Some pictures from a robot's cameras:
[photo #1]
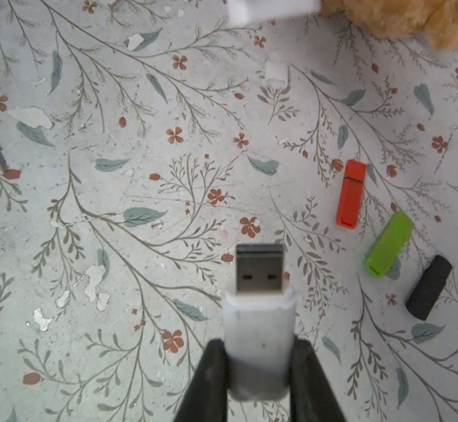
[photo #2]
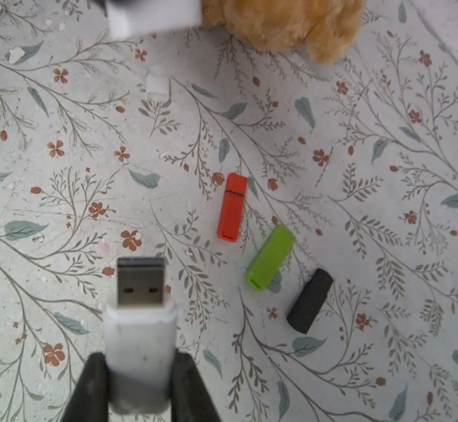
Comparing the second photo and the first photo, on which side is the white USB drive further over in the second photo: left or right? left
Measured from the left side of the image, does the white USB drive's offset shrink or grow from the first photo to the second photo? shrink
